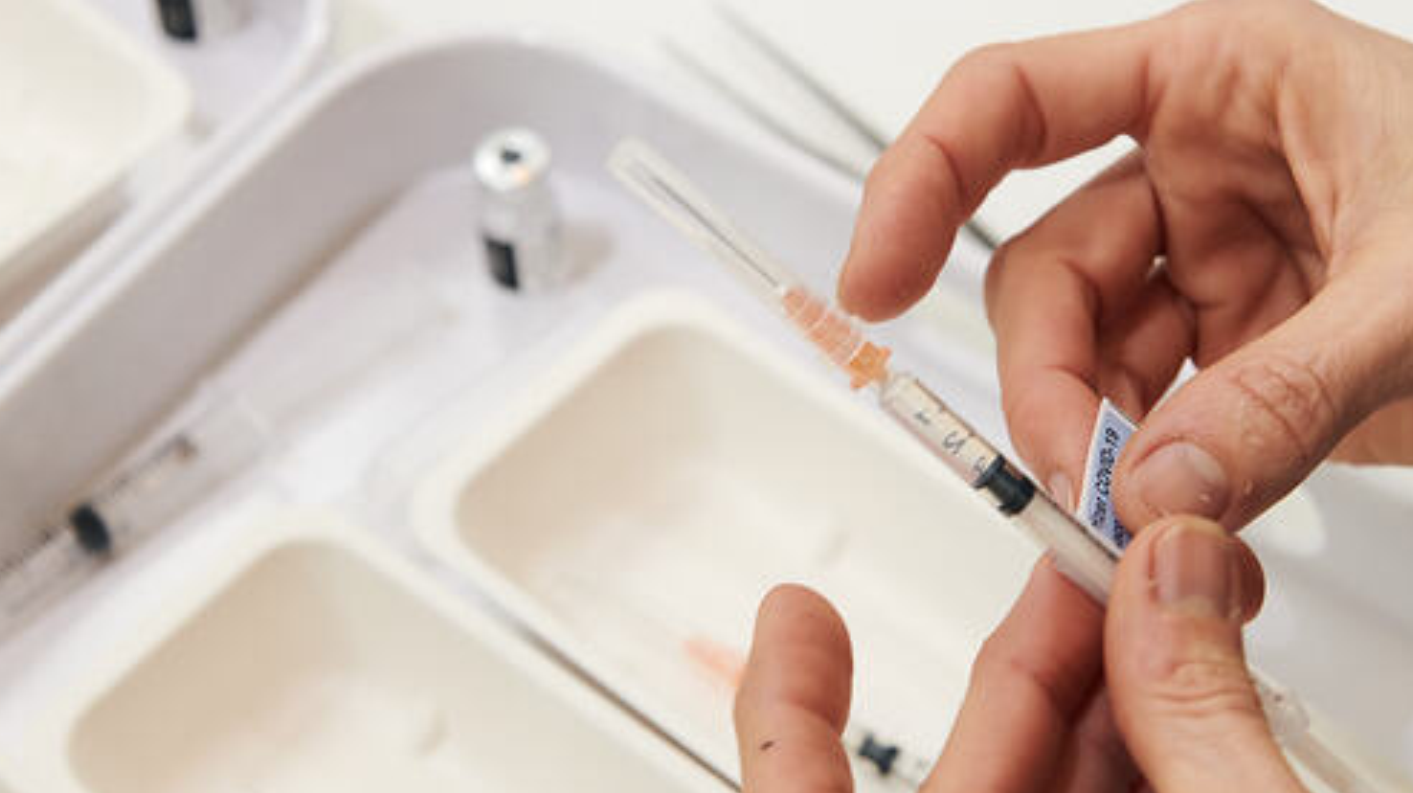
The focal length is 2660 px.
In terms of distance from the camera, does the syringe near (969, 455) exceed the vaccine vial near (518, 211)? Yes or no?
no
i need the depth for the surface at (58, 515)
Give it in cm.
about 52.1 cm
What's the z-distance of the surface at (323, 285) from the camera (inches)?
about 22.2 in
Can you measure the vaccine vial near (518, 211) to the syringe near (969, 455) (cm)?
about 14.9 cm
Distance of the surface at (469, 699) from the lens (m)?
about 0.496 m
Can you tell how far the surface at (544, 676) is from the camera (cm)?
about 47.8 cm
